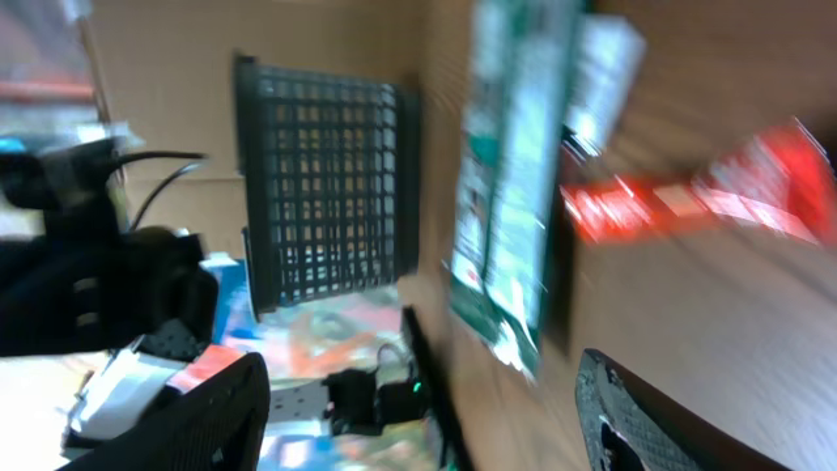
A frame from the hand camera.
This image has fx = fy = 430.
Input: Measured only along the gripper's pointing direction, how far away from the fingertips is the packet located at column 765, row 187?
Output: I'd say 6.9 cm.
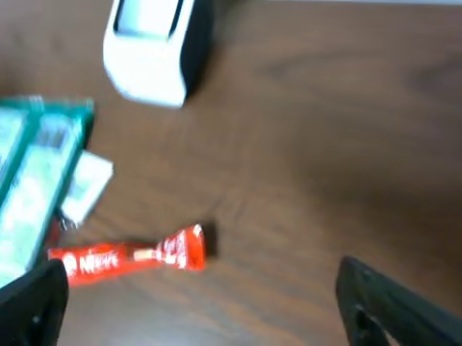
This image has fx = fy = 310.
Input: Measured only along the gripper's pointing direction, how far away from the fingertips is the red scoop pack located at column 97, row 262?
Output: I'd say 14.4 cm.
